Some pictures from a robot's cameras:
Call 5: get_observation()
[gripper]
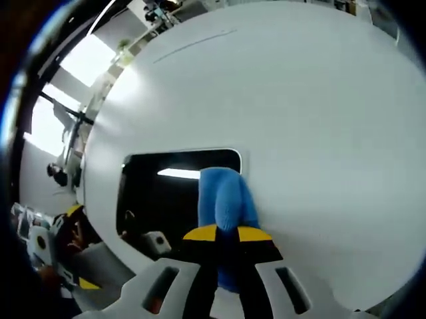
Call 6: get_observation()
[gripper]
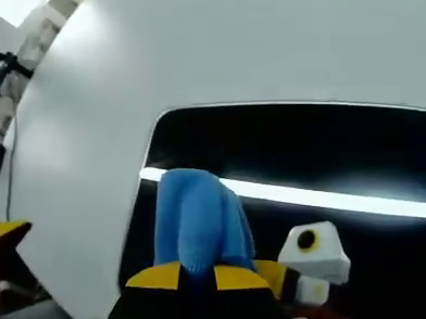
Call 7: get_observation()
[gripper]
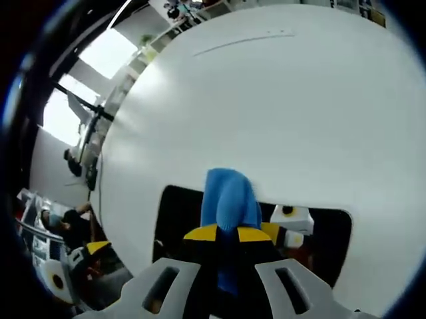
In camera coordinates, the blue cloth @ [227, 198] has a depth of 12 centimetres.
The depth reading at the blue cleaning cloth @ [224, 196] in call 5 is 12 centimetres.
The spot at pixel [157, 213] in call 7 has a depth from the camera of 18 centimetres.
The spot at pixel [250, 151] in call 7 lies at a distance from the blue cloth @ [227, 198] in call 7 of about 6 centimetres.
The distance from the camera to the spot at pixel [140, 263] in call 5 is 16 centimetres.
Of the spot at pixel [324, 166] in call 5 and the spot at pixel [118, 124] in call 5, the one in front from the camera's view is the spot at pixel [324, 166] in call 5.
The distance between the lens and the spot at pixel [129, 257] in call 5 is 17 centimetres.
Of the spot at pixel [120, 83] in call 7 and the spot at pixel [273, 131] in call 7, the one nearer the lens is the spot at pixel [273, 131] in call 7.
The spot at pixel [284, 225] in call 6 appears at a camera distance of 12 centimetres.
